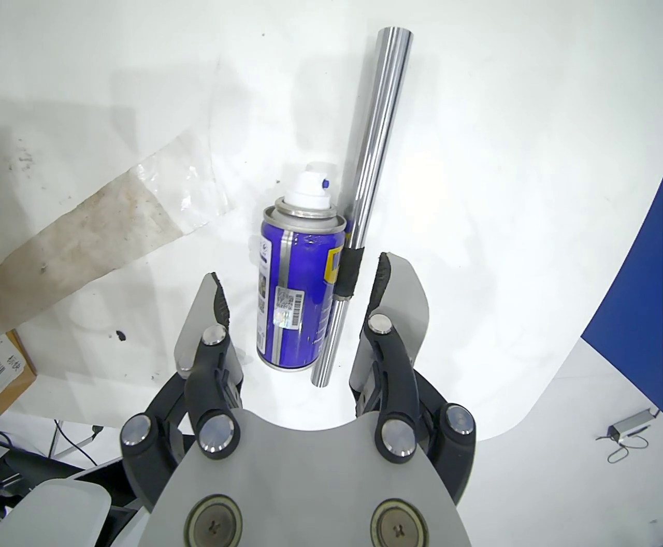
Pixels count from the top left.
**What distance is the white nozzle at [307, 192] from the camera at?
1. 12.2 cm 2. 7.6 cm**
1. 12.2 cm

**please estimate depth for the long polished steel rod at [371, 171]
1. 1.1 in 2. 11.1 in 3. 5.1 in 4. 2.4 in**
3. 5.1 in

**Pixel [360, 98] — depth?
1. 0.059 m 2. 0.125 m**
2. 0.125 m

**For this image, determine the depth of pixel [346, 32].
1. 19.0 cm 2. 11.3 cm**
2. 11.3 cm

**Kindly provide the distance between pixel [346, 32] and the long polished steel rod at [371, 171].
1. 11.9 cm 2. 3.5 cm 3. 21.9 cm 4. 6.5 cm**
4. 6.5 cm

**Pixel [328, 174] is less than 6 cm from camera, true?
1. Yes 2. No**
2. No

